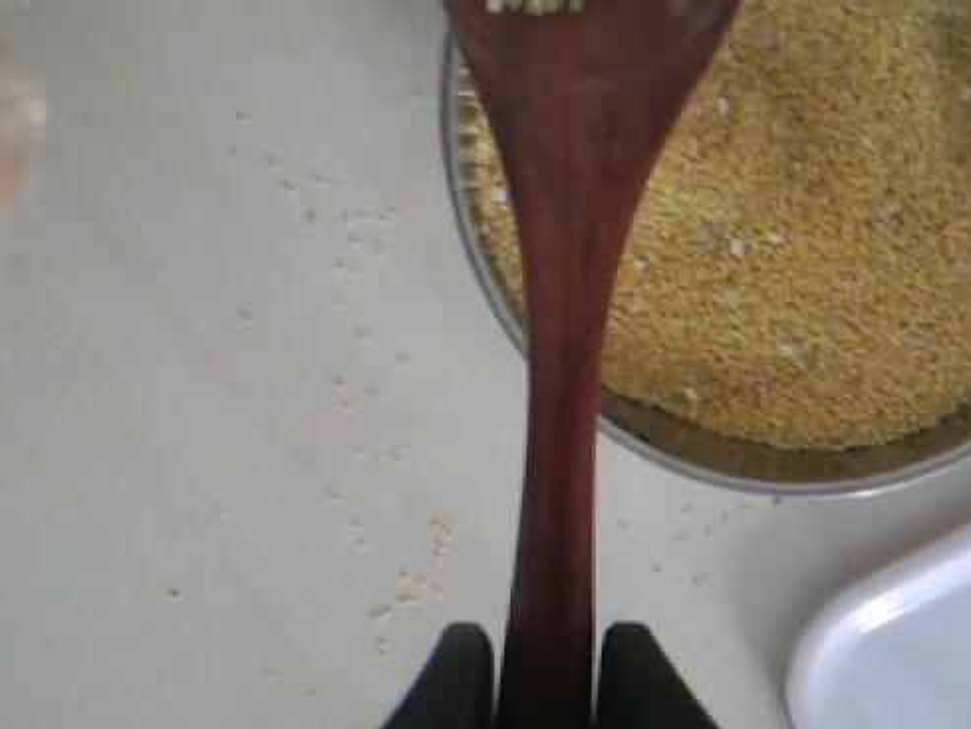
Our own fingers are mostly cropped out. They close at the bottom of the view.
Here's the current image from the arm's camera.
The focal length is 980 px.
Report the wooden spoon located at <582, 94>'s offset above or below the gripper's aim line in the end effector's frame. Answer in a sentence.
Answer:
Go 0.069m up.
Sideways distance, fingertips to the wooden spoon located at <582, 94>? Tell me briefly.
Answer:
Maybe 0.005m to the right.
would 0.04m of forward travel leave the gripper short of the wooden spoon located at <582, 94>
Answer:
Nope.
